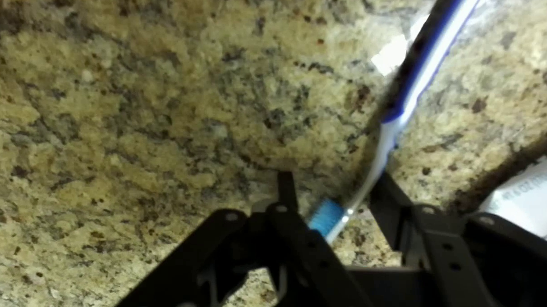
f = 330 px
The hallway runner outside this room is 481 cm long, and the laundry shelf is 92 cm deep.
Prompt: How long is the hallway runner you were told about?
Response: 481 cm

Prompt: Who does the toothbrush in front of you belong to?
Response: Can't tell from the photo

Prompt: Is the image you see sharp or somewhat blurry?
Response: Somewhat blurry

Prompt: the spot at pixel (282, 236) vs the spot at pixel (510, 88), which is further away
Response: The spot at pixel (510, 88)

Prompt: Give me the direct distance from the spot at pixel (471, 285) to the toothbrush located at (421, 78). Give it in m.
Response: Approx. 0.089 meters

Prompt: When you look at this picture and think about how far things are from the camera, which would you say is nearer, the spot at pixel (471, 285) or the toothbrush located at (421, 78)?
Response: The spot at pixel (471, 285)

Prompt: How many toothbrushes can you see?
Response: One

